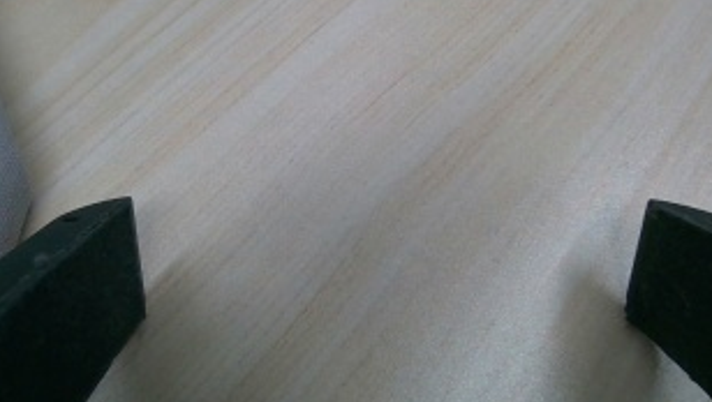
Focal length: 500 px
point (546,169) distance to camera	11.3 cm.
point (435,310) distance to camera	9.9 cm.
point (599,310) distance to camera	10.0 cm.
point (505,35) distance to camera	12.8 cm.
